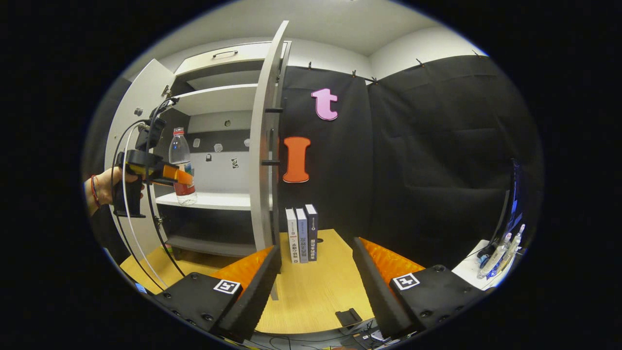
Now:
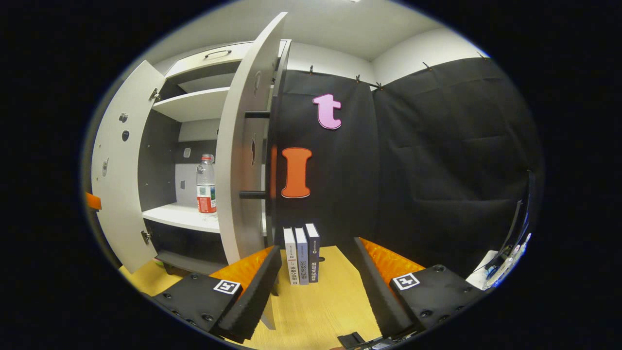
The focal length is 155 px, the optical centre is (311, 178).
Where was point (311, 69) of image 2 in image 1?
[309, 65]
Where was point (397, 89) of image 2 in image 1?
[391, 83]
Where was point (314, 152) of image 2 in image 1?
[313, 141]
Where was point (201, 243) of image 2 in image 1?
[213, 224]
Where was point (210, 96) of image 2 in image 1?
[220, 92]
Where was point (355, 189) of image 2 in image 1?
[351, 176]
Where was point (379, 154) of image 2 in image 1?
[374, 144]
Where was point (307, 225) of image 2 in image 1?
[306, 206]
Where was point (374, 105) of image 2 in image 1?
[369, 98]
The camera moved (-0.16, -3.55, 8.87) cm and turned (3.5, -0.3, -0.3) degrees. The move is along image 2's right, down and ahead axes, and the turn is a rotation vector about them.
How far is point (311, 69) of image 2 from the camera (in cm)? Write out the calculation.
Same point in image 1: (309, 65)
Lens distortion: too large to triangulate
Estimated depth ≈ 100.7 cm
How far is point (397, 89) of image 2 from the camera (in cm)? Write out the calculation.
Same point in image 1: (391, 83)
Lens distortion: too large to triangulate
Estimated depth ≈ 85.9 cm
